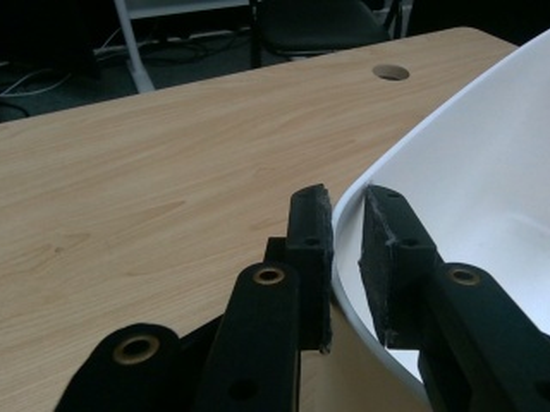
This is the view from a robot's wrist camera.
**Question:** How far is the point at (x=26, y=74) from where the picture was taken (cm)? Digits only.
**Answer:** 181.1

**Question:** What is the depth value of the point at (x=28, y=292) (cm)? Digits only.
**Answer:** 25.4

**Question:** For the point at (x=98, y=182) and the point at (x=523, y=18), which is farther from the camera?
**Answer:** point at (x=523, y=18)

**Question:** Checking: how far is the point at (x=52, y=254) from my camera right now (cm)? Digits only.
**Answer:** 27.6

**Question:** Quick check: how far is the point at (x=26, y=74) from the point at (x=303, y=100) (cm)? Digits only.
**Answer:** 186.8

**Question:** Does the point at (x=303, y=100) appear closer to the camera than the point at (x=485, y=19) in this picture?
**Answer:** yep

